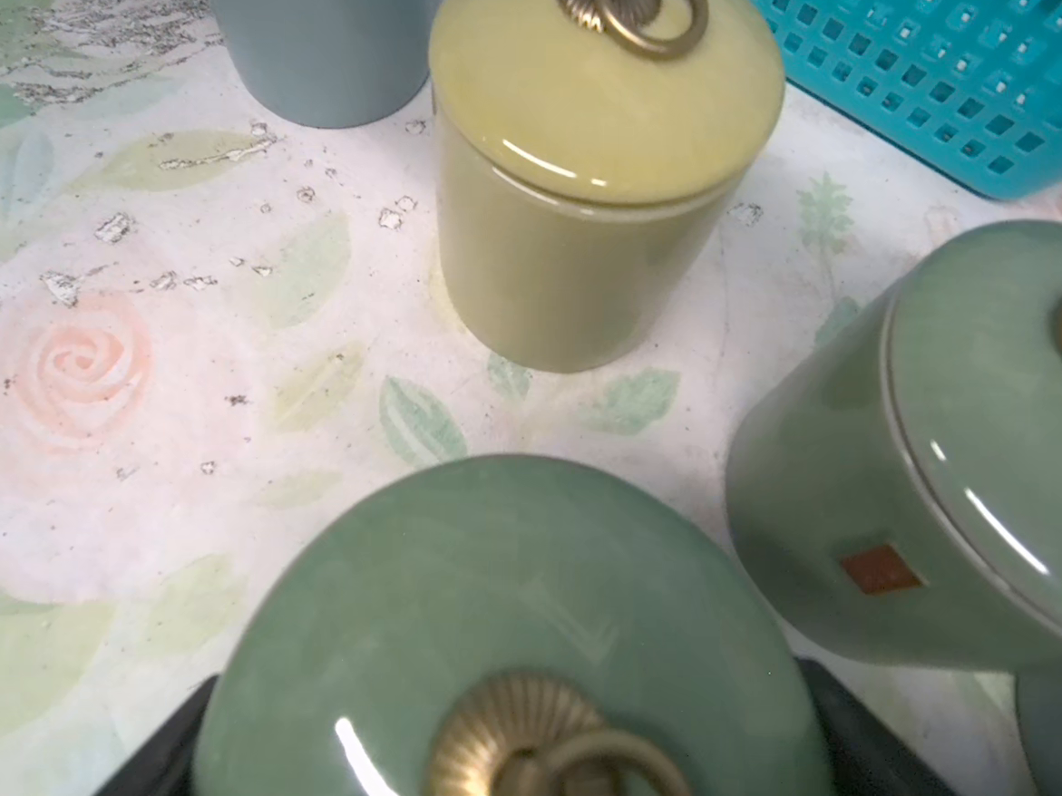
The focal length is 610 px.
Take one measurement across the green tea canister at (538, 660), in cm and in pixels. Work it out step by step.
Physical span ≈ 6.9 cm
Edge pixels: (232, 660), (793, 660)
Span in the image = 793 − 232 = 561 px
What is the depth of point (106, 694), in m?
0.154
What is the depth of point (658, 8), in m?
0.125
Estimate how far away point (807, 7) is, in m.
0.228
